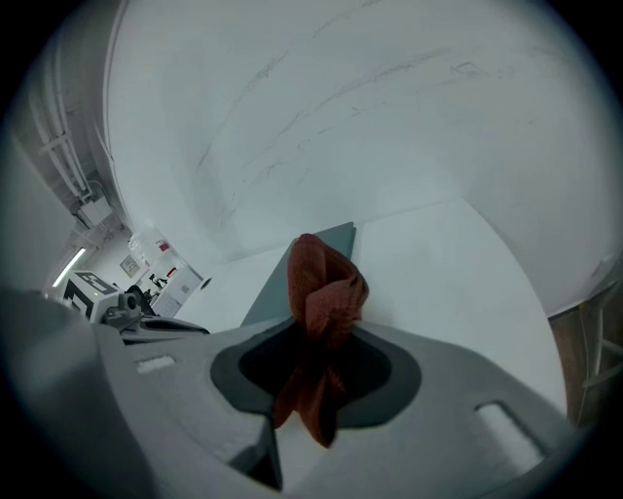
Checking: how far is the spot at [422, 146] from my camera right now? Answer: ~0.157 m
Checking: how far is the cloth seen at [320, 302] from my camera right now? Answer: ~0.092 m
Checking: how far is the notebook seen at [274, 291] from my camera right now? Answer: ~0.225 m
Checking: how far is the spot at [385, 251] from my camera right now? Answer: ~0.185 m
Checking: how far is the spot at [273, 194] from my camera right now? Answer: ~0.308 m
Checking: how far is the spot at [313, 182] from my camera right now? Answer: ~0.258 m
